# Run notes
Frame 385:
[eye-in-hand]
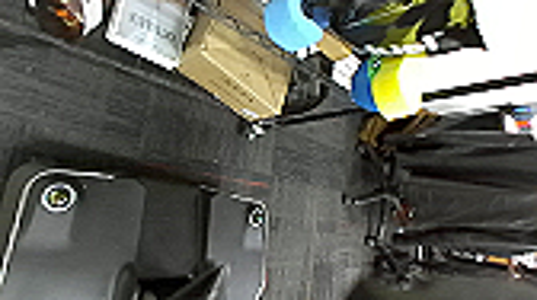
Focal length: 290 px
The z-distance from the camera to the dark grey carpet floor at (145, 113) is 94 centimeters.
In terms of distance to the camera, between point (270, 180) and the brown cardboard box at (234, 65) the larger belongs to point (270, 180).
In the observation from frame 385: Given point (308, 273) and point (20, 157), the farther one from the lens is point (308, 273).
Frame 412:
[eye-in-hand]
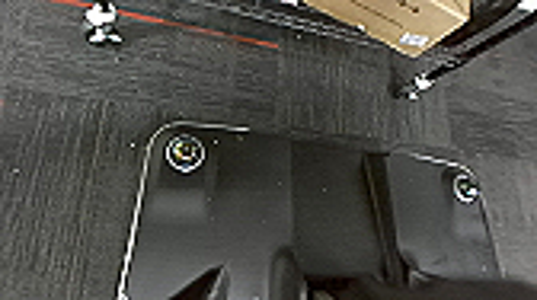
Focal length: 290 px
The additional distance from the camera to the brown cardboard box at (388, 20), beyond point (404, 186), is 9 centimeters.
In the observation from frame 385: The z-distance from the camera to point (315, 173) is 157 centimeters.
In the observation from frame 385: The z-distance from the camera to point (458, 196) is 128 centimeters.
